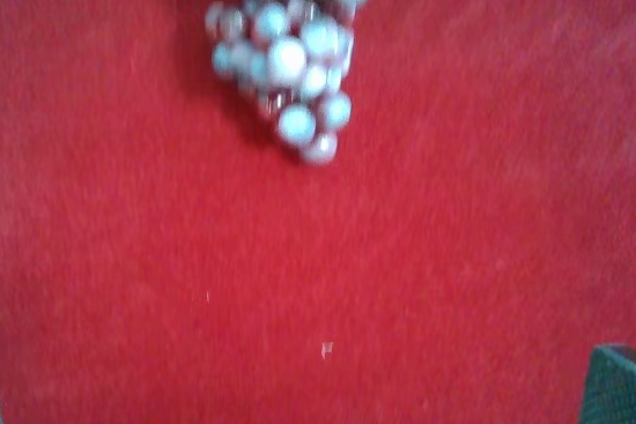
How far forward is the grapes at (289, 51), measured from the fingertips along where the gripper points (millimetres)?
215
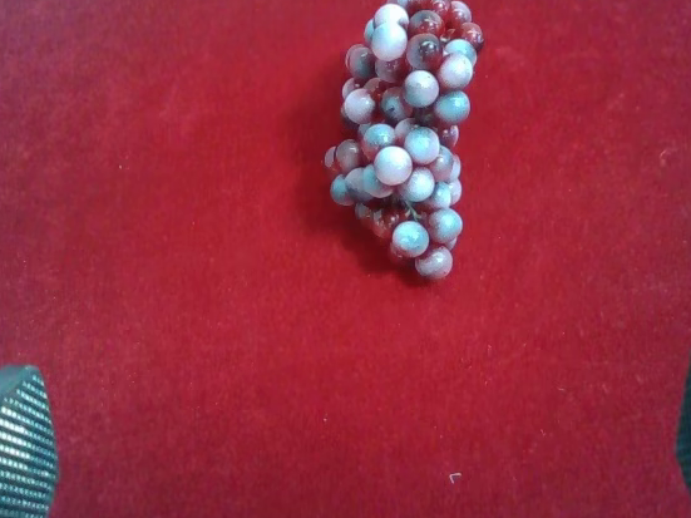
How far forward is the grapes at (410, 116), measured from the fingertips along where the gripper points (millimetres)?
285
